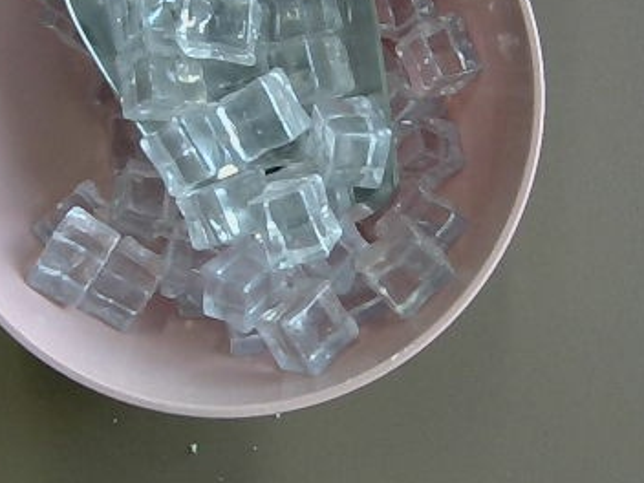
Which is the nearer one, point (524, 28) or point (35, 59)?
point (524, 28)

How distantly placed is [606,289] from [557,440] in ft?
0.212

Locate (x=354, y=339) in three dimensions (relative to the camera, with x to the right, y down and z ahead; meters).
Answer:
(0.011, 0.032, 0.284)

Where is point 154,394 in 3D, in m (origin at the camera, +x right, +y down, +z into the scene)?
(-0.052, 0.047, 0.267)

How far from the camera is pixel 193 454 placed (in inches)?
14.15

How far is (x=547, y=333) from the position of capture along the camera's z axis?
355 millimetres

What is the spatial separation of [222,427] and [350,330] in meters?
0.102

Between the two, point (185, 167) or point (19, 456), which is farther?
point (19, 456)

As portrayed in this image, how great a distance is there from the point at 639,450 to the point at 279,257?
7.27 inches

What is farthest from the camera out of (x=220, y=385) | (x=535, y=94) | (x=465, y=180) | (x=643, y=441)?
(x=643, y=441)

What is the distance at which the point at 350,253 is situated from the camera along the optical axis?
0.280 meters

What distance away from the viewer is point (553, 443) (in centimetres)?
35.5

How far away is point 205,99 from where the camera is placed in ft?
0.883

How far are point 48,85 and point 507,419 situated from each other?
0.228m

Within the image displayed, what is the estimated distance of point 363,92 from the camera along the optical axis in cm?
27.3

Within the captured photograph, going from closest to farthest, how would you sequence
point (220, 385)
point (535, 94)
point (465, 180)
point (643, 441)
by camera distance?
point (535, 94), point (220, 385), point (465, 180), point (643, 441)

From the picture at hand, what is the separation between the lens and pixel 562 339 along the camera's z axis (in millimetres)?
354

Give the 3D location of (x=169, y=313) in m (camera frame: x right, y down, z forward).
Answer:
(-0.057, 0.027, 0.319)

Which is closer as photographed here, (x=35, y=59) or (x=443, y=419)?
(x=35, y=59)

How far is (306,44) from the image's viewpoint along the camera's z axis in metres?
0.271

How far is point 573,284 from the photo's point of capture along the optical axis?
354mm

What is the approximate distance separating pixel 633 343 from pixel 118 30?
0.238 meters

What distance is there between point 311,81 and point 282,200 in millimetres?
42
